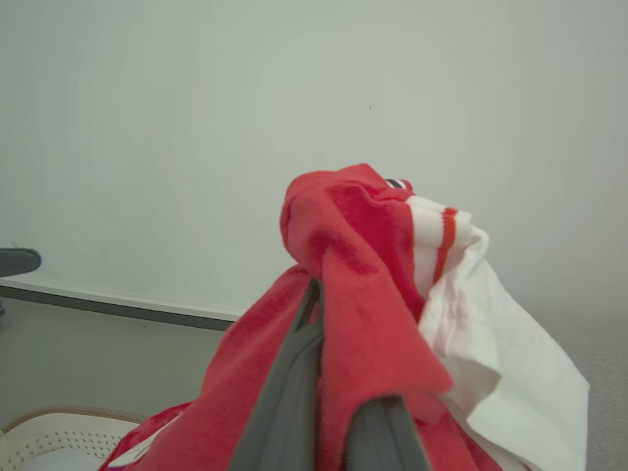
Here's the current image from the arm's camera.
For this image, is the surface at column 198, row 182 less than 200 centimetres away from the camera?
Yes.
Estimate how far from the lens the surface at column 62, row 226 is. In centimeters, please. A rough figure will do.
84
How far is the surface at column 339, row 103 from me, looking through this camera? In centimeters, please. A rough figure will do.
60
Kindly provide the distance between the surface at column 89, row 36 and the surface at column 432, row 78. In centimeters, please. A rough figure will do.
65
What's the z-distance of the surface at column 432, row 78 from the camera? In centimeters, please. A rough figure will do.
56
